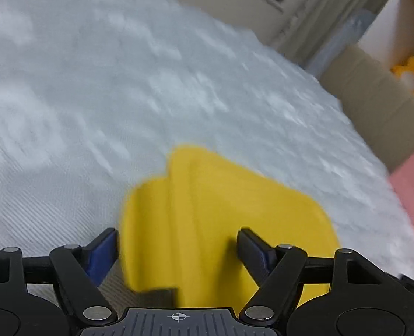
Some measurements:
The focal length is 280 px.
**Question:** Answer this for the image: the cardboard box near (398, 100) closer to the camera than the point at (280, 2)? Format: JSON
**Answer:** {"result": true}

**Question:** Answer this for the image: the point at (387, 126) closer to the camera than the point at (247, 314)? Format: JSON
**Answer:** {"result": false}

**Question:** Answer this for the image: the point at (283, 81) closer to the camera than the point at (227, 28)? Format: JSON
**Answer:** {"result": true}

